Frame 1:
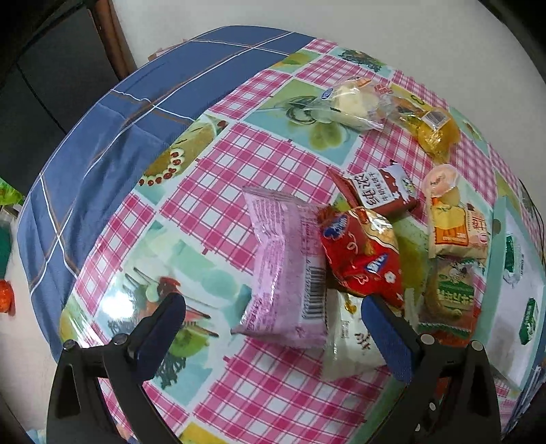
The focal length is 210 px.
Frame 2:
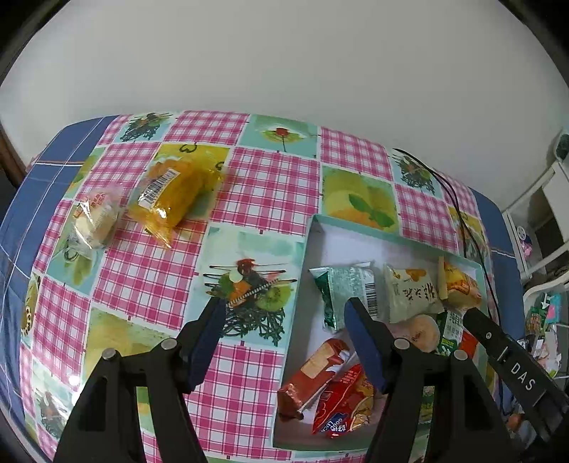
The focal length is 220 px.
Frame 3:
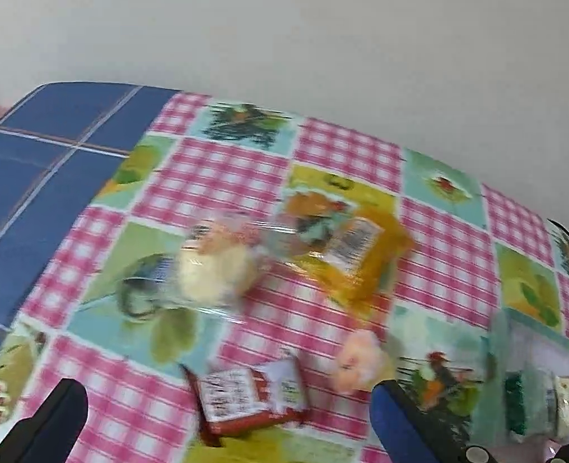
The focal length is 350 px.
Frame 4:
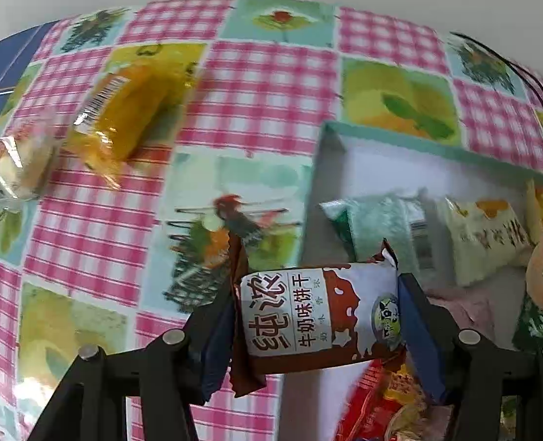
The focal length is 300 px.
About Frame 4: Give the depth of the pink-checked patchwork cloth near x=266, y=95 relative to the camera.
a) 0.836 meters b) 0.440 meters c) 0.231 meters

c) 0.231 meters

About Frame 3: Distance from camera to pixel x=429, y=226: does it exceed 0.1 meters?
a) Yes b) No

a) Yes

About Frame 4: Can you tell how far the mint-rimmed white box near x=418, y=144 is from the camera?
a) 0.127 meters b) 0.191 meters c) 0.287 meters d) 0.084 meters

b) 0.191 meters

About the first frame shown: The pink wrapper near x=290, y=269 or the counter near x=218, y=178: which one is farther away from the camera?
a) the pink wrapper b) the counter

b) the counter

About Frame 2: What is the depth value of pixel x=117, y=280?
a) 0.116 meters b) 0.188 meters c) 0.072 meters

b) 0.188 meters

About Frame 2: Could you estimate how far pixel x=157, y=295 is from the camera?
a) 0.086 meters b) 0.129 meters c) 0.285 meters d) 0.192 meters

d) 0.192 meters

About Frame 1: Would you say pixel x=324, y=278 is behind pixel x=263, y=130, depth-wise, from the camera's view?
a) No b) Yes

a) No

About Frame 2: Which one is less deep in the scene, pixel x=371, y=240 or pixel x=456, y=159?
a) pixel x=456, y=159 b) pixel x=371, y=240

b) pixel x=371, y=240

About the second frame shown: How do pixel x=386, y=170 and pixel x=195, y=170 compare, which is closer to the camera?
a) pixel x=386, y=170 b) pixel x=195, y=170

b) pixel x=195, y=170

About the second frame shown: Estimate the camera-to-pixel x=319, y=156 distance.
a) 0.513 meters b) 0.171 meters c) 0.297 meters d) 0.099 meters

c) 0.297 meters

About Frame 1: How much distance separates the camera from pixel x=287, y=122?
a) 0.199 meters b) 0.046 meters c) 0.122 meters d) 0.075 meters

a) 0.199 meters

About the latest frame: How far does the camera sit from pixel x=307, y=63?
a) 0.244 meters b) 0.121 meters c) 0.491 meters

a) 0.244 meters

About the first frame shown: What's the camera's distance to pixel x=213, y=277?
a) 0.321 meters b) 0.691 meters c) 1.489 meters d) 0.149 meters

d) 0.149 meters

